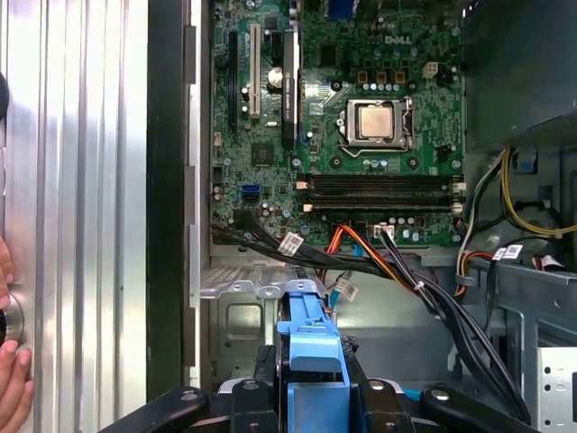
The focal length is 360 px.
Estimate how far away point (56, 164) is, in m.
0.355
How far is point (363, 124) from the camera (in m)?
0.342
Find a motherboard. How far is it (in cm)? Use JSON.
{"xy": [337, 96], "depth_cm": 34.6}
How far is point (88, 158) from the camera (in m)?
0.356
